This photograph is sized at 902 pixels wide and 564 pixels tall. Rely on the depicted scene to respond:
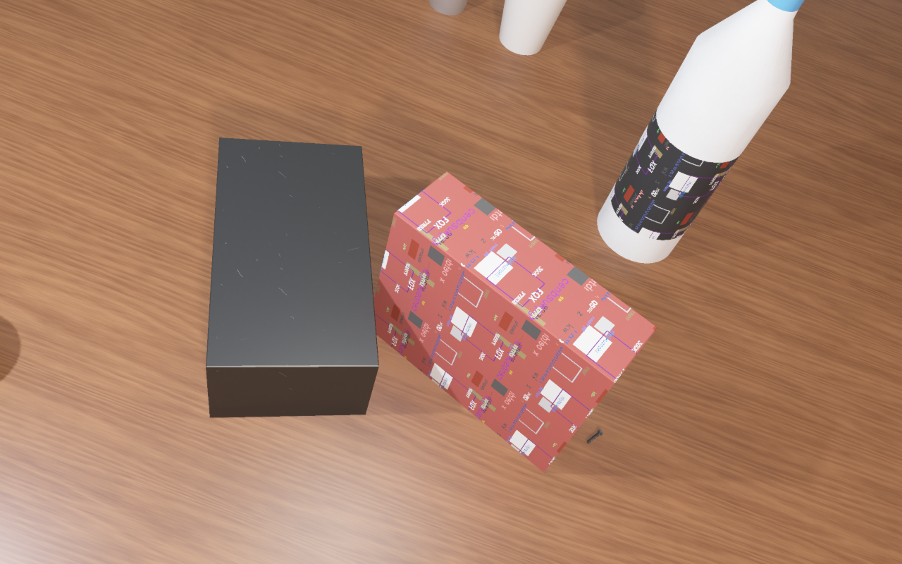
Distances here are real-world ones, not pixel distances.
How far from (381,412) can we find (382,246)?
7.04 inches

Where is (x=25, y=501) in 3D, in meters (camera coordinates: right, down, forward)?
(-0.310, 0.160, 0.579)

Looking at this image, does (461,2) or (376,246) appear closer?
(376,246)

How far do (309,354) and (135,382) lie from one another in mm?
161

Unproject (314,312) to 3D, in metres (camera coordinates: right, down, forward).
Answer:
(-0.106, 0.024, 0.620)

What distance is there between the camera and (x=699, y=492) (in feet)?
2.29

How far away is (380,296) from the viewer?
0.68m

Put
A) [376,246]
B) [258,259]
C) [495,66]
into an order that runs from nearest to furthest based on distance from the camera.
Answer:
[258,259], [376,246], [495,66]

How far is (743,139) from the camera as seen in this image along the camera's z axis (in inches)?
27.50

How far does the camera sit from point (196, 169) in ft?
2.58

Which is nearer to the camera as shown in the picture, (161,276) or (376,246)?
(161,276)

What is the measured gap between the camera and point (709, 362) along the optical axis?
0.78 metres

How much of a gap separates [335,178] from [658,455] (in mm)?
379

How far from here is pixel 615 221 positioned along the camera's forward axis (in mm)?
820

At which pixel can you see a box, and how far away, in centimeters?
[290,283], 63.1 centimeters

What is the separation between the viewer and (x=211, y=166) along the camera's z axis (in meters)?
0.79

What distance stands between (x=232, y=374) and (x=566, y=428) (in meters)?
0.26

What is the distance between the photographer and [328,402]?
64.5 cm
